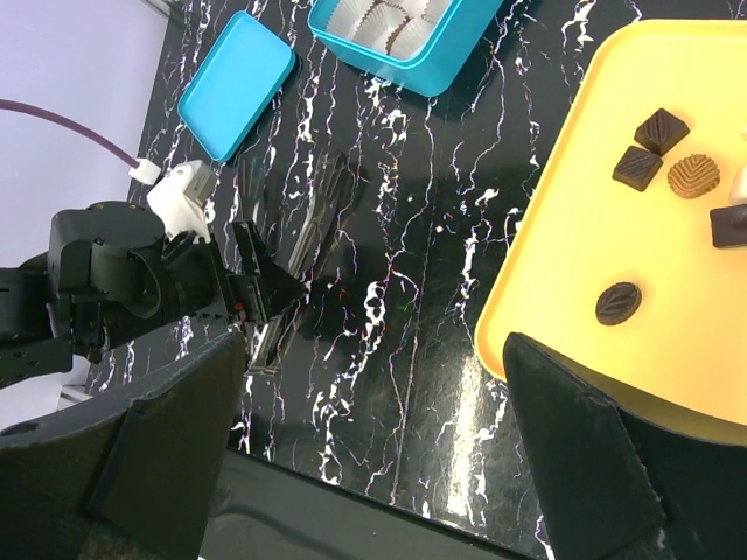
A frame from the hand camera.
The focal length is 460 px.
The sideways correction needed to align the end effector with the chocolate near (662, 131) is 211 mm right.
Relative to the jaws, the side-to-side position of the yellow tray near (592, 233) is 171 mm right.
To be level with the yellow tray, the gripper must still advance 179 mm.
